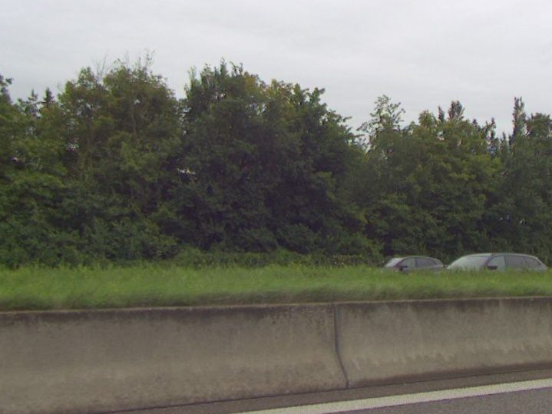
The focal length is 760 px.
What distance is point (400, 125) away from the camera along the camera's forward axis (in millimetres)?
50350

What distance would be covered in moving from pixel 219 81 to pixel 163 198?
734 cm

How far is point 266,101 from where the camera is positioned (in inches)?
1643

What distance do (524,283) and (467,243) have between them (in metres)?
43.6

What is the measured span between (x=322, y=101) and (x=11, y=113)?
18290 mm

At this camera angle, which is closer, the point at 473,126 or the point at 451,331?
the point at 451,331

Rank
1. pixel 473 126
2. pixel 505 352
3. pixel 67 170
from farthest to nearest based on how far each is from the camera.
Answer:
pixel 473 126, pixel 67 170, pixel 505 352

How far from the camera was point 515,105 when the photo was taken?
5923 cm

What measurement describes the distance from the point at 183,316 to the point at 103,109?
123 ft

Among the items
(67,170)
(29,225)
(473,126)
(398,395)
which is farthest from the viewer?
(473,126)

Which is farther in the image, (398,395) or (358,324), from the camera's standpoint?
(358,324)

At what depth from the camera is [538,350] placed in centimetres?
901

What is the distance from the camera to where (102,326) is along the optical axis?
634 centimetres

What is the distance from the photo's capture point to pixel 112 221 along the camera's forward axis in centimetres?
3938

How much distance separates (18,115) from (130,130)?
6256mm

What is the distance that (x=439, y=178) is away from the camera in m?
50.3

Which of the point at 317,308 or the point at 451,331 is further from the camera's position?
the point at 451,331

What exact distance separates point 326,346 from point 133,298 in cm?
204

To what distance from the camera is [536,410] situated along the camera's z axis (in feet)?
21.5

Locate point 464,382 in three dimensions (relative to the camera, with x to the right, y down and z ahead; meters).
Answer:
(1.89, 1.70, 7.59)

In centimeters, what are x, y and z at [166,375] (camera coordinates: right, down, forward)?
(-96, 141, 651)

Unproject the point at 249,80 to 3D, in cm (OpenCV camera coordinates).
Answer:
(-158, -708, 4441)

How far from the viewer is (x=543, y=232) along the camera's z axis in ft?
180
